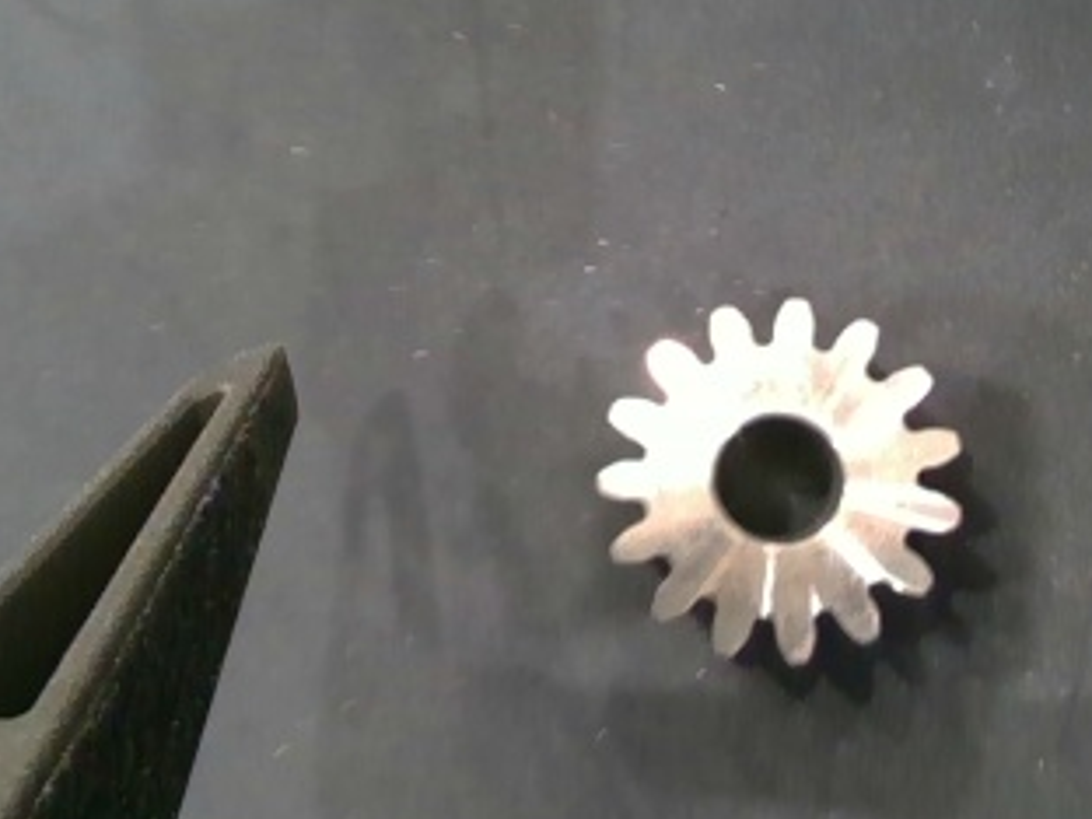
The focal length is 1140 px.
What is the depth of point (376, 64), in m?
0.162
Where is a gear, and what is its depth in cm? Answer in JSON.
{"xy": [785, 453], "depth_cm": 13.6}
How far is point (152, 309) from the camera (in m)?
0.164
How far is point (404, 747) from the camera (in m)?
0.160
